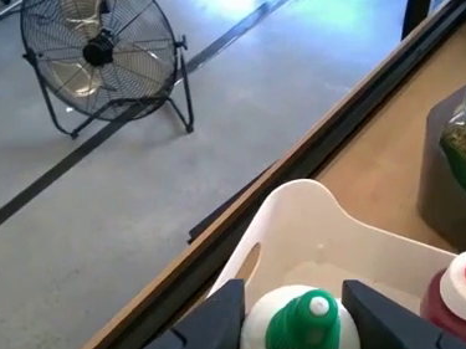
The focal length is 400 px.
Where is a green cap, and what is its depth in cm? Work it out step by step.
Location: (302, 335)
Endpoints: (266, 334), (338, 334)
Size in the image = 338 − 266 = 72 px
True size ≈ 1.4 cm
Depth = focal length × true size ÷ size in the image = 400 × 1.4 ÷ 72 = 7.8 cm
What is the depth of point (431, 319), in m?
0.167
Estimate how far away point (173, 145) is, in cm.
141.5
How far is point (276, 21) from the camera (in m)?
1.722
